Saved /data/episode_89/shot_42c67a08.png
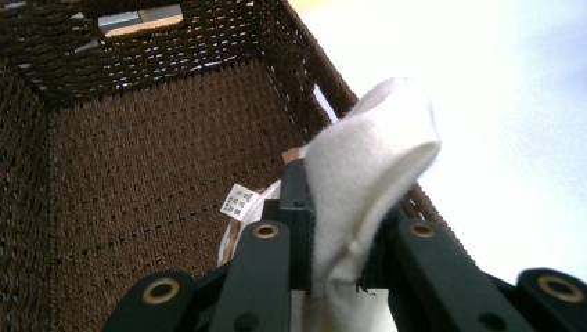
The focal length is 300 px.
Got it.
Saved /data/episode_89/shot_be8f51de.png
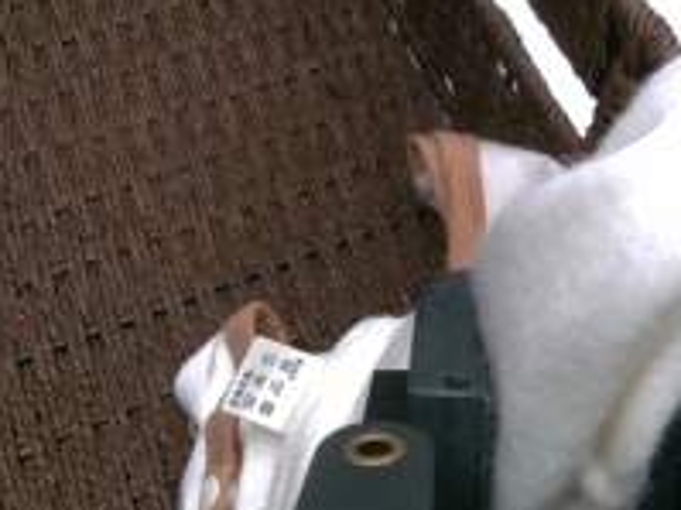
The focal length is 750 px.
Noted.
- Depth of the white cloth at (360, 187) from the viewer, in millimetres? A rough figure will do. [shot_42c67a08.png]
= 77
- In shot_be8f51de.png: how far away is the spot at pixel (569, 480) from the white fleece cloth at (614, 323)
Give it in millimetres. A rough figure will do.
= 19
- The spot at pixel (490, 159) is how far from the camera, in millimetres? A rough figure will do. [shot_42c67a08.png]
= 332
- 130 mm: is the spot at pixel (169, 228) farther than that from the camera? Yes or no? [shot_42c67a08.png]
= Yes
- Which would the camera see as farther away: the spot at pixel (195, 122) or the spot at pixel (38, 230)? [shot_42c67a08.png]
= spot at pixel (195, 122)
